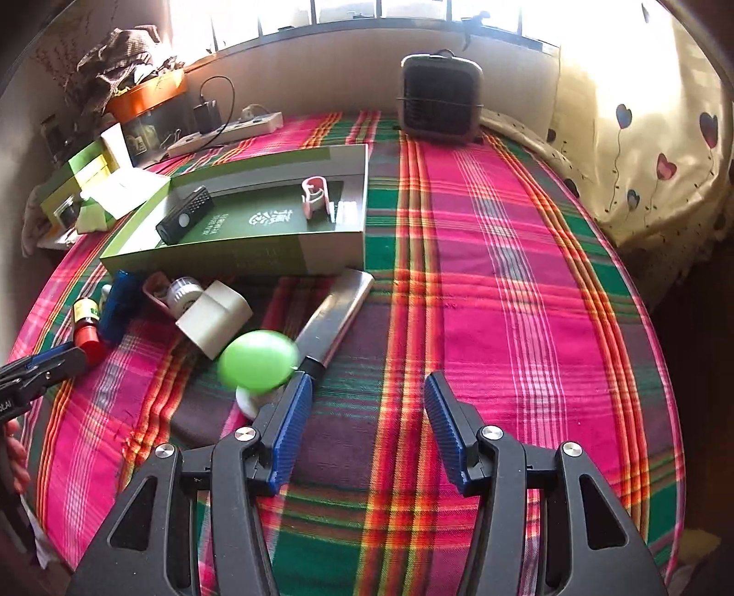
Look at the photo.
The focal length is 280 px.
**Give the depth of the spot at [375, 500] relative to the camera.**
10.0 cm

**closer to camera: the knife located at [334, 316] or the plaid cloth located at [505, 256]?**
The knife

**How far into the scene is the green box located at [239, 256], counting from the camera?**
17.2 cm

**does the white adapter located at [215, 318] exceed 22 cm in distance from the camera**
No

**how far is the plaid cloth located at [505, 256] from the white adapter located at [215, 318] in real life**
20.1 cm

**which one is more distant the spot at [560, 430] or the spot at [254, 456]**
The spot at [560, 430]

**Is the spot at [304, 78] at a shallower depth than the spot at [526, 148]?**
No

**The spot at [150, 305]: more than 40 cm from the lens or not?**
No

